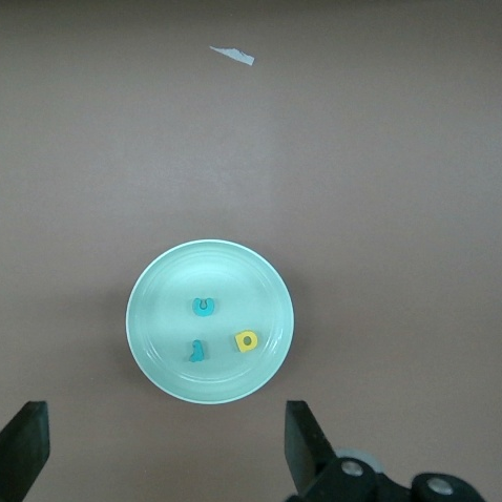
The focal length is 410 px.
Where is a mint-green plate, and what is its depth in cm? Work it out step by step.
Pixel: (218, 270)
Endpoints: (151, 380), (268, 262)
Apparent span = sqrt((268 - 151)**2 + (380 - 262)**2) = 166 px
Physical span ~ 19.6 cm
Depth = focal length * physical span / apparent span = 410 * 19.6 / 166 = 48.4 cm
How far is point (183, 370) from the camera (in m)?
0.499
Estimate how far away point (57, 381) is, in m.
0.510
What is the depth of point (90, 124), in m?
0.486
